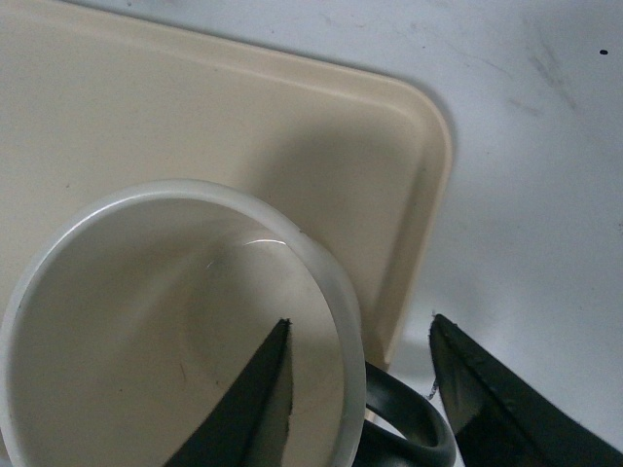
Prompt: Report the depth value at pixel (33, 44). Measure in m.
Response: 0.215 m from the camera.

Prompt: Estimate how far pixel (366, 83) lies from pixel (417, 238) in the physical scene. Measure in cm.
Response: They're about 7.5 cm apart.

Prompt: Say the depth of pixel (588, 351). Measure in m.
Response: It's roughly 0.162 m from the lens.

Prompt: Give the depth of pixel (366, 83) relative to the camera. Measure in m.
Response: That's 0.177 m.

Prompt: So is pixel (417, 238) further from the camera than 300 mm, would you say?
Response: No.

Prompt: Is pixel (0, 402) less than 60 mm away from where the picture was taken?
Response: No.

